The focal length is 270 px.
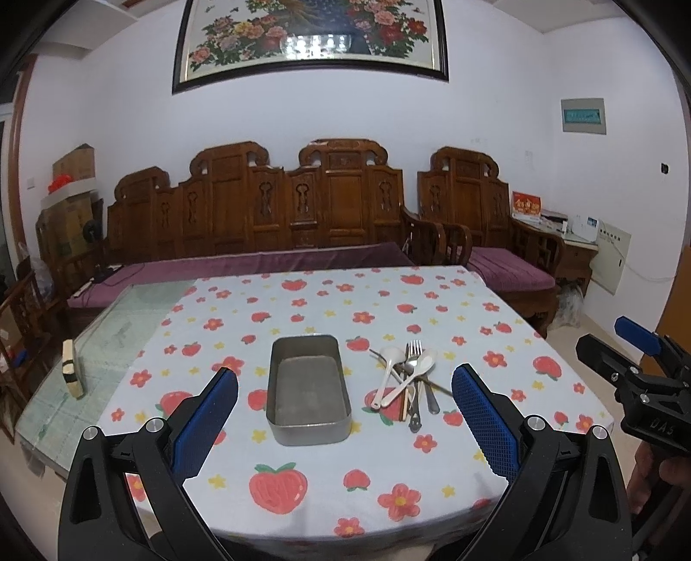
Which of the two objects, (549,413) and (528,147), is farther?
(528,147)

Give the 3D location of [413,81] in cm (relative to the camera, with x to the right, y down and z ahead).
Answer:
(43.3, -133.1, 122.9)

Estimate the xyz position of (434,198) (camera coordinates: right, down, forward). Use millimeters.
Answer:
(558, -595, 1521)

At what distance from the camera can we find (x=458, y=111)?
1.32 meters

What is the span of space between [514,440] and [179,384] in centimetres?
54.9

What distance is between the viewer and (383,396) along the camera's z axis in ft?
1.42

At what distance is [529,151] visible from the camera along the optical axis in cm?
141.3

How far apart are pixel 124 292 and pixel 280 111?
4.205ft

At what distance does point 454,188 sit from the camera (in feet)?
4.92

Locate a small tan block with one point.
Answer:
(71, 369)

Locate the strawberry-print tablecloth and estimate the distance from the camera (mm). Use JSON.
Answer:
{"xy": [389, 311], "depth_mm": 688}

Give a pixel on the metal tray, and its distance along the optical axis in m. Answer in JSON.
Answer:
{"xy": [308, 389], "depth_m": 0.446}

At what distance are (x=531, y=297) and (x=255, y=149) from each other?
172.6 centimetres

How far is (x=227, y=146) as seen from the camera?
1310 mm

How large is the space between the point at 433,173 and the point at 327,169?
658 mm

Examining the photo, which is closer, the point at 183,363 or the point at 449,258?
the point at 183,363

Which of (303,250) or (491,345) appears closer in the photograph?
(491,345)

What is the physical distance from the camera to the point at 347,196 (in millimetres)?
1475

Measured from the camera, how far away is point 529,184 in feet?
4.93

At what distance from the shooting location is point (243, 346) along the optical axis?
21.83 inches
